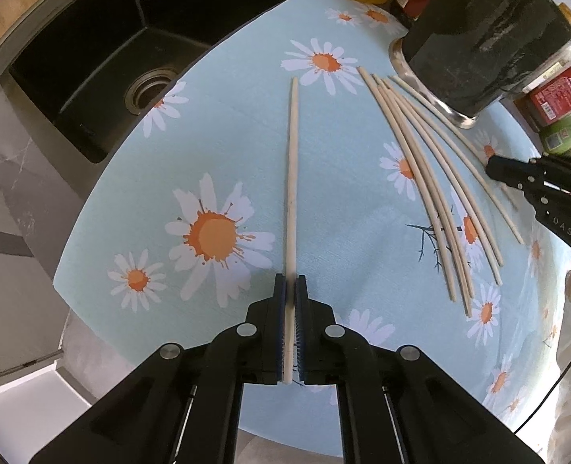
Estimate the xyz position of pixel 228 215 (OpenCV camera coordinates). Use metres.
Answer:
(-0.031, -0.009, 0.131)

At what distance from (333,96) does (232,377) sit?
0.172 m

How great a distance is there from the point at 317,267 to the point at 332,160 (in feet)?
0.215

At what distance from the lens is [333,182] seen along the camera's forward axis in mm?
142

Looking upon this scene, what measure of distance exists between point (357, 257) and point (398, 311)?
0.046 meters

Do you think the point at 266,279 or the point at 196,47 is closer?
the point at 266,279

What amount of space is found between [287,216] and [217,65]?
0.399 feet

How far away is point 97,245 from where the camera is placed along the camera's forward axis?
0.383 feet

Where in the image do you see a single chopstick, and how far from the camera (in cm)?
(291, 187), 13.8 cm

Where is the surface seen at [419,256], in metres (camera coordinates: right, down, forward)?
(0.089, 0.017, 0.144)

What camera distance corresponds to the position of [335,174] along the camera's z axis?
14.3cm

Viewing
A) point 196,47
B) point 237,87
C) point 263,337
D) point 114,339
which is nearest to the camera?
point 263,337

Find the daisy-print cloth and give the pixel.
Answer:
(240,123)

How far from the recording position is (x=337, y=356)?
0.072m

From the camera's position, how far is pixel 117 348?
112mm

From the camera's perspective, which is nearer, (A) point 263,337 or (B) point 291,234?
(A) point 263,337

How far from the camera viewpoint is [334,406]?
0.123 meters

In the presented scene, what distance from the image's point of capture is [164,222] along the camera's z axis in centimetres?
12.5

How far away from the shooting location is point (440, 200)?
0.497ft
